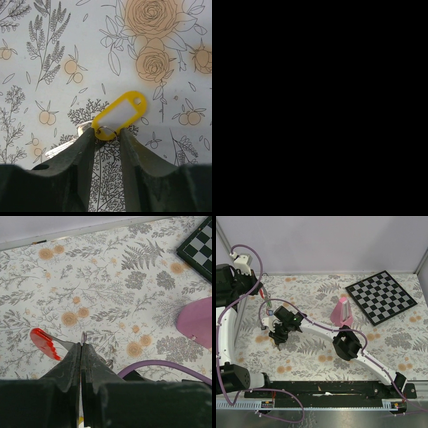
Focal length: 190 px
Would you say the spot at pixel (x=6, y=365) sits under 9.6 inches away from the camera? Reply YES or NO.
NO
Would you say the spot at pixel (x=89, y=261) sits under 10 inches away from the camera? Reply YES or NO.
NO
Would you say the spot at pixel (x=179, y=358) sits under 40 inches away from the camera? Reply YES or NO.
YES
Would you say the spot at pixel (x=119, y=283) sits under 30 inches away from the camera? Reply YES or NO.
YES
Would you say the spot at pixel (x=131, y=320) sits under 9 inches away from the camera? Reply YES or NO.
NO
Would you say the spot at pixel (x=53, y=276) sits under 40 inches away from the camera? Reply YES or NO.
YES
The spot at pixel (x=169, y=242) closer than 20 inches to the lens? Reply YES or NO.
NO
